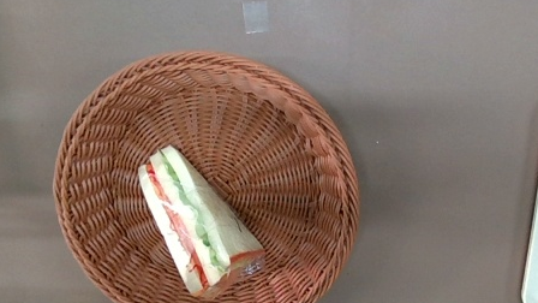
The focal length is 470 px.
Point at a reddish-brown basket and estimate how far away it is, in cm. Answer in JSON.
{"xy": [101, 219], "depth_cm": 48.7}
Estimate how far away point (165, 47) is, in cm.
46.8
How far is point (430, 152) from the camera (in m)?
0.491
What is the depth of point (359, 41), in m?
0.464
